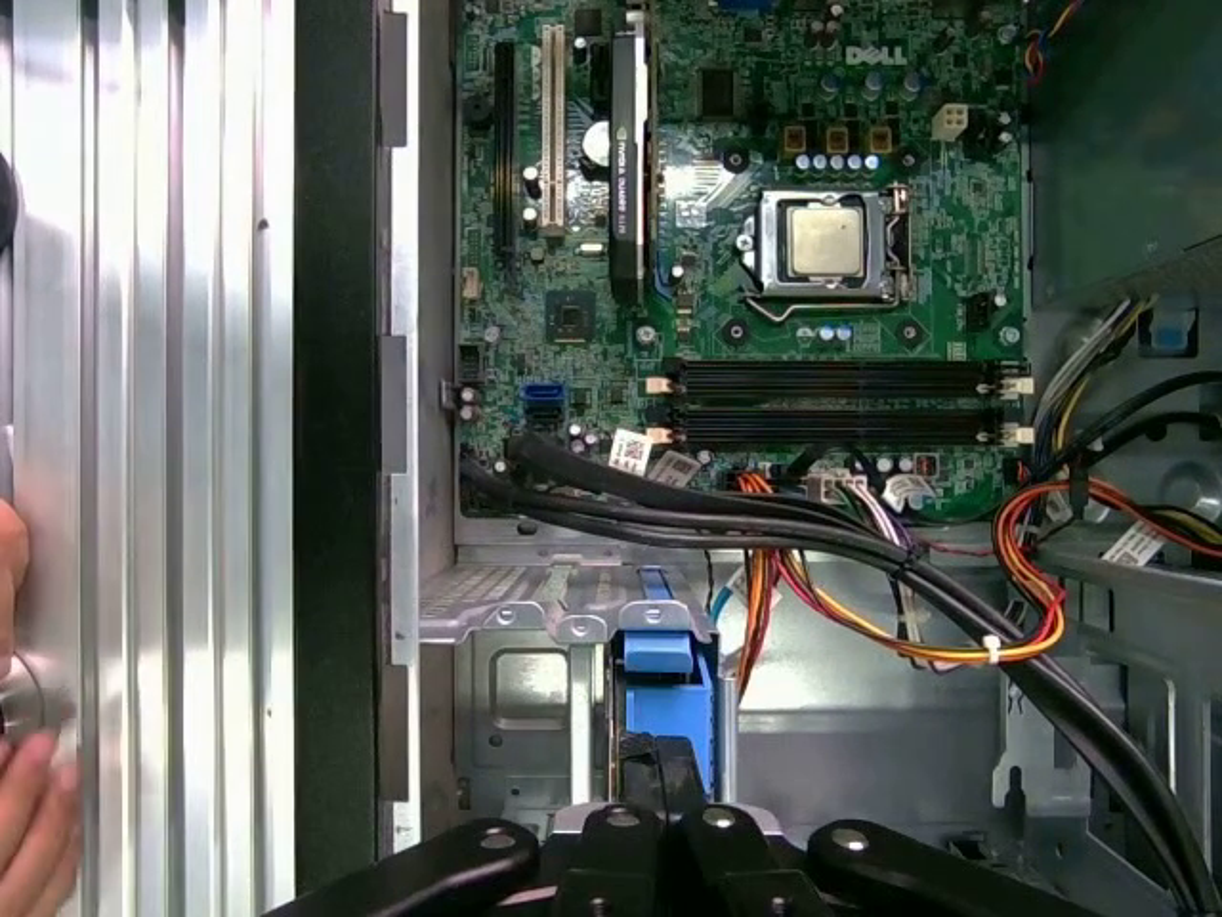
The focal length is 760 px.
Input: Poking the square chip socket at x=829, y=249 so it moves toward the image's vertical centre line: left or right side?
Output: Right.
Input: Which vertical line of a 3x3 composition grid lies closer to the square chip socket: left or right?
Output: Right.
